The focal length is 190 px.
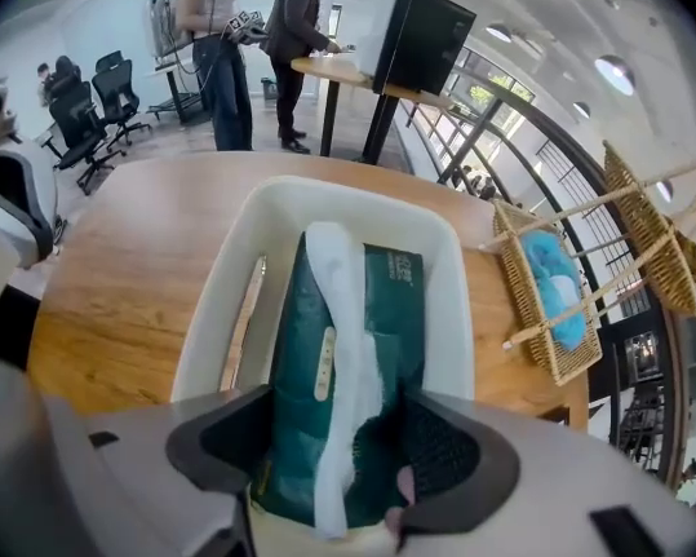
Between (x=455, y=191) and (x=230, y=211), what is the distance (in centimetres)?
34.2

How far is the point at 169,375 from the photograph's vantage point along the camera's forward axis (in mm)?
127

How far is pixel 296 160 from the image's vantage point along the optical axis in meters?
0.260

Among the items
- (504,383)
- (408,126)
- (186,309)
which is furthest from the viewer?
(408,126)

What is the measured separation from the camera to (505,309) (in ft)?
0.720

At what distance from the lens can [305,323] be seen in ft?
0.300

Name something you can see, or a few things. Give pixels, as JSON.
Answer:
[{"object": "pack", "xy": [358, 341]}]

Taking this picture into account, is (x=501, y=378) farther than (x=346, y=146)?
No

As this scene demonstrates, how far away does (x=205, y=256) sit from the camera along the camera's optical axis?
179mm

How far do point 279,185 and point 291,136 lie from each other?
1.842 meters

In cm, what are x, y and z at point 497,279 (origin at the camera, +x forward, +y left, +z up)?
(23.7, -21.0, 0.1)

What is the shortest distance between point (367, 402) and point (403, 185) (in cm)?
29.2

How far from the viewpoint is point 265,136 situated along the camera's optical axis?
1.492 m

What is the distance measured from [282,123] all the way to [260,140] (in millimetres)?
245

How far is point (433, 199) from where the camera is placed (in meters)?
0.277

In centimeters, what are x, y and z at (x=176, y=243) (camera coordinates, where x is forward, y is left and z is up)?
(17.8, 19.5, 4.3)

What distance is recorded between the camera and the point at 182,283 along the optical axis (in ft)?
0.534

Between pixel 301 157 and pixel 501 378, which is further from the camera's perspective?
pixel 301 157
